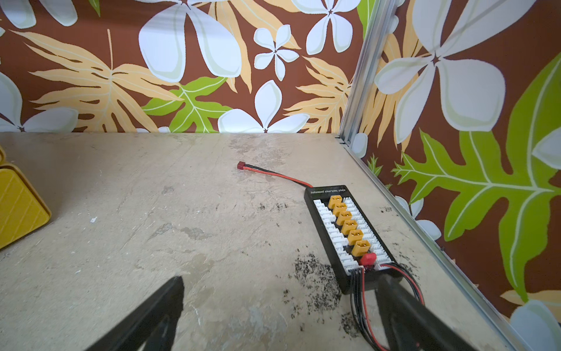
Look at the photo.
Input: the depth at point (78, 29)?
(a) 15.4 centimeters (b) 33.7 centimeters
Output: b
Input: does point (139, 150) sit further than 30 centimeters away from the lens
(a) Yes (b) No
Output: a
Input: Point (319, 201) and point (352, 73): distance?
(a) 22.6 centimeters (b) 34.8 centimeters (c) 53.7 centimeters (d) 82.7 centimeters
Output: b
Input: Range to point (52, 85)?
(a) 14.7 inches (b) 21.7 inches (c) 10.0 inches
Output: a
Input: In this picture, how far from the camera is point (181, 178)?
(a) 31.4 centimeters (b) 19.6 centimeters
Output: a
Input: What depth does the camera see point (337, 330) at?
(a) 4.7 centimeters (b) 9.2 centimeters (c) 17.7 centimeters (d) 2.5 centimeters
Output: c
